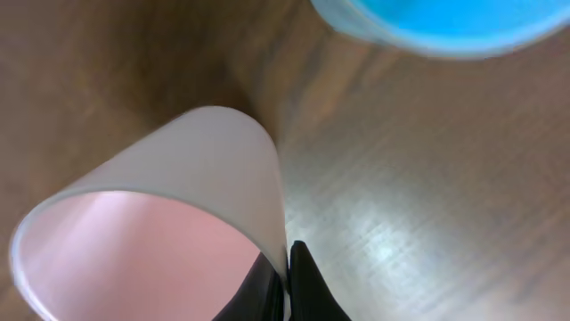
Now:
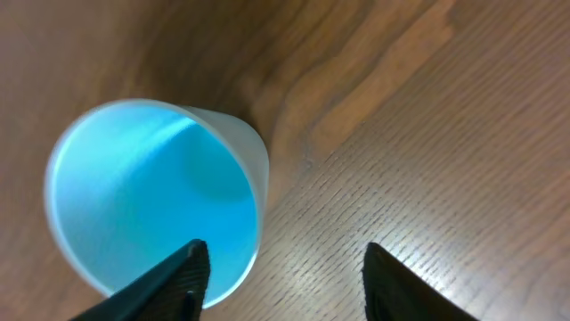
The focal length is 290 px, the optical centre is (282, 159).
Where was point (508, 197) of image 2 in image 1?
out of view
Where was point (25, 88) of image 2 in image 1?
out of view
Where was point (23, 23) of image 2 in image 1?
out of view
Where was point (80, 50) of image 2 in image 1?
out of view
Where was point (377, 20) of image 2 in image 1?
out of view
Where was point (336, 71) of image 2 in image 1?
out of view
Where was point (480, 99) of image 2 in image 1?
out of view
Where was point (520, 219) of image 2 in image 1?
out of view
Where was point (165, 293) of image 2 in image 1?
on the gripper
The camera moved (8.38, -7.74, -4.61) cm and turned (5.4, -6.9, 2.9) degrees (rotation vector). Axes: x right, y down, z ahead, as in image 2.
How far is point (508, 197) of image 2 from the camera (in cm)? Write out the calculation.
Match in image 1: out of view, so can't triangulate
Depth ≈ 16.4 cm
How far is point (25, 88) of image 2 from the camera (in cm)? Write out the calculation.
Match in image 1: out of view, so can't triangulate
Depth ≈ 18.0 cm
